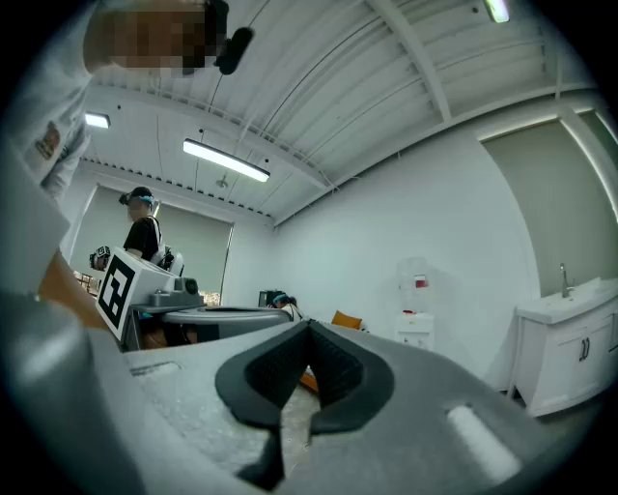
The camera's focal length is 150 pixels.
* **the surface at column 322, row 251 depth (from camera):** 238.5 centimetres
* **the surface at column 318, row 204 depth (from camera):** 277.0 centimetres
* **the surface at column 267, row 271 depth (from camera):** 351.8 centimetres
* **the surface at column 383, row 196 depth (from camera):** 173.9 centimetres
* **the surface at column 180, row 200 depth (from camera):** 244.5 centimetres
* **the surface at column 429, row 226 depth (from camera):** 124.7 centimetres
